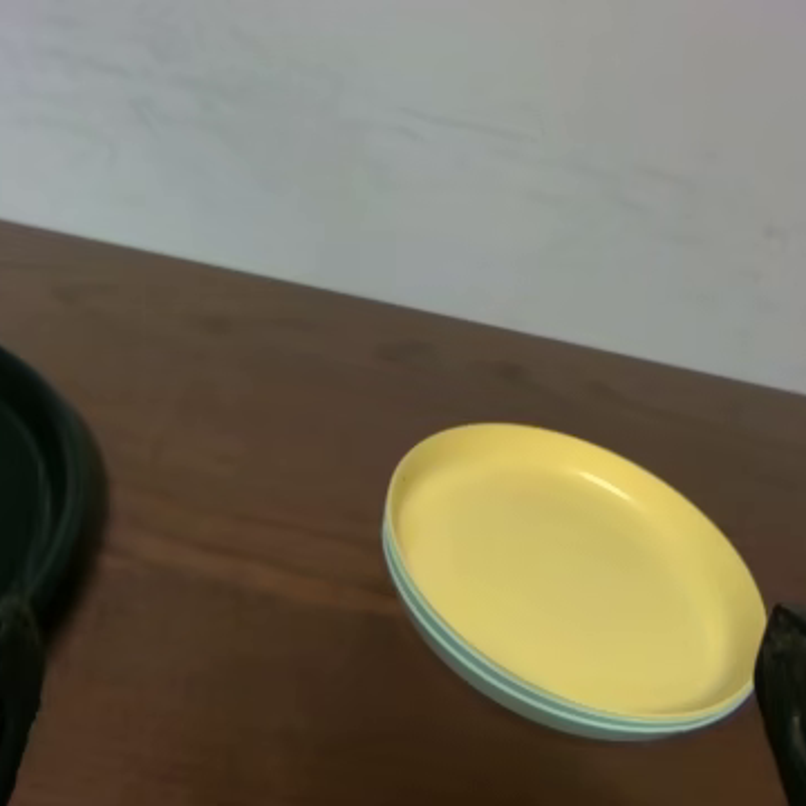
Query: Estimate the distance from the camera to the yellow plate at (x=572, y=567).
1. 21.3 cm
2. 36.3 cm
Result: 2
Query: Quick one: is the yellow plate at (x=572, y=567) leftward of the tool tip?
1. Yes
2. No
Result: 2
